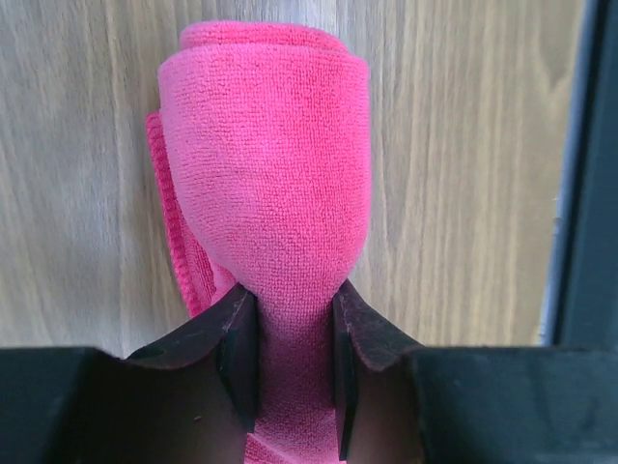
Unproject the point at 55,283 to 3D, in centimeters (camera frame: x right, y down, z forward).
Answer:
(-9.8, 1.8, 14.2)

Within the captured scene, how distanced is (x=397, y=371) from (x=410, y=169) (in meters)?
0.155

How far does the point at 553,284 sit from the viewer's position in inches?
9.14

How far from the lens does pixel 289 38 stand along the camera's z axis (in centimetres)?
10.0

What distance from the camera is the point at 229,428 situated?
7.8 cm

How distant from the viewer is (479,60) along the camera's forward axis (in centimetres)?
18.3

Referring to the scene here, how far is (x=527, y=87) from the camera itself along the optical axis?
0.195 m

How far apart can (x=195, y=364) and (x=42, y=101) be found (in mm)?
123

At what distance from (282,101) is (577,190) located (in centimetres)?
20.9

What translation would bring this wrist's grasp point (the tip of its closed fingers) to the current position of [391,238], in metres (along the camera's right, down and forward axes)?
(0.045, -0.016, 0.037)

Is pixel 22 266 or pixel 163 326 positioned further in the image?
pixel 163 326

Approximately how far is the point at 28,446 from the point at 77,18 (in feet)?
0.483

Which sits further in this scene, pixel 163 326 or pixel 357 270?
pixel 357 270

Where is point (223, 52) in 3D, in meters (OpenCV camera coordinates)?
(-0.022, -0.047, 0.095)

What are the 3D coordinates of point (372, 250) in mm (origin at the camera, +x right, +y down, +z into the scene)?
(29, 6, 184)

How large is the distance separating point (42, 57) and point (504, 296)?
243 millimetres

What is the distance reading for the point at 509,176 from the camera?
0.665 ft

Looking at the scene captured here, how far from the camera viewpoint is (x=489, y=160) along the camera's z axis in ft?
0.644

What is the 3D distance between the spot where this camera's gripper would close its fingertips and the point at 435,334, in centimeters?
10.1

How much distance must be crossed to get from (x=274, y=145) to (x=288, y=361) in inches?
2.52

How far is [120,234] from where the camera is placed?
14.6 centimetres

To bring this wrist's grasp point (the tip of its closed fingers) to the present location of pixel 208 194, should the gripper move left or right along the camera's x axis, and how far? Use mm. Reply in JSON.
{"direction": "left", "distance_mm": 24}

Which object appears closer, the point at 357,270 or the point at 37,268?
the point at 37,268

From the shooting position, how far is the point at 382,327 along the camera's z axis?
9.0 centimetres

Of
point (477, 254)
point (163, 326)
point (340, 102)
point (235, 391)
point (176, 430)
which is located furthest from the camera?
point (477, 254)

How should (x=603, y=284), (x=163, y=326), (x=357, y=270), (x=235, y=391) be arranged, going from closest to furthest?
(x=235, y=391) → (x=163, y=326) → (x=357, y=270) → (x=603, y=284)

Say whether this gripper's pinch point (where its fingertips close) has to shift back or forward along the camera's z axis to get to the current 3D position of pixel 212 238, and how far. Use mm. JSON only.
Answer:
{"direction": "back", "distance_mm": 38}
